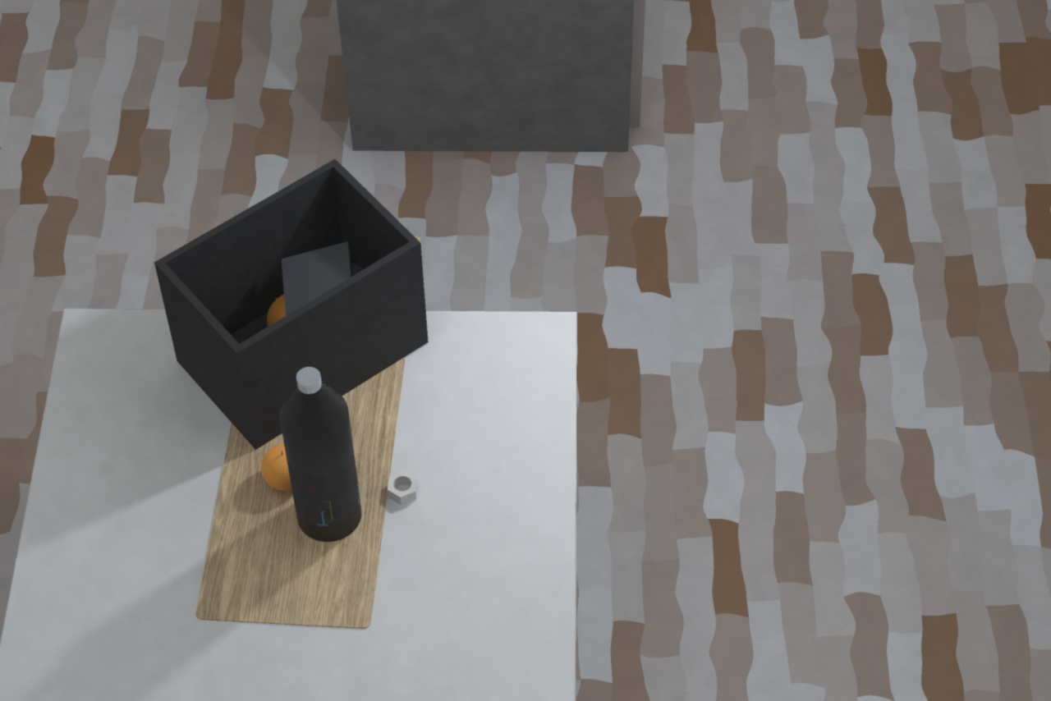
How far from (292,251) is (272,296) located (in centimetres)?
8.1

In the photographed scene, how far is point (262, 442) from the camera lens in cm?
296.6

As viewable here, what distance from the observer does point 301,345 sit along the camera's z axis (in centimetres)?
287.9

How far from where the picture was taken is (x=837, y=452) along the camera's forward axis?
12.596 feet

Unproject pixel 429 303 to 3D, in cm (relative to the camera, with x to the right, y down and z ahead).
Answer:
(-18.3, -8.9, 406.0)

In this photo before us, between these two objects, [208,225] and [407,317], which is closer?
[407,317]

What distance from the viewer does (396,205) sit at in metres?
4.212

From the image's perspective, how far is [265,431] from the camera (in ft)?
9.694

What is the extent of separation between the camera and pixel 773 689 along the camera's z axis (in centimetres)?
354.9

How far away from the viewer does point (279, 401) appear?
115.38 inches

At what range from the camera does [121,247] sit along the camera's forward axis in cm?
415.4

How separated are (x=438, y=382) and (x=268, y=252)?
30.3cm

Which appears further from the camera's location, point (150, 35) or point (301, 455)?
point (150, 35)

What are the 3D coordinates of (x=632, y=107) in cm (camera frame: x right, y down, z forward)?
(21.4, -48.7, 428.3)

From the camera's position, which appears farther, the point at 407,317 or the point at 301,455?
the point at 407,317

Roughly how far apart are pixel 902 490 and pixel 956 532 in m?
0.122

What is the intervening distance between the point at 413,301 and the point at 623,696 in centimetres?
90.6

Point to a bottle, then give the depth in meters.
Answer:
(320, 459), 2.722 meters

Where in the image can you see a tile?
(314, 274)
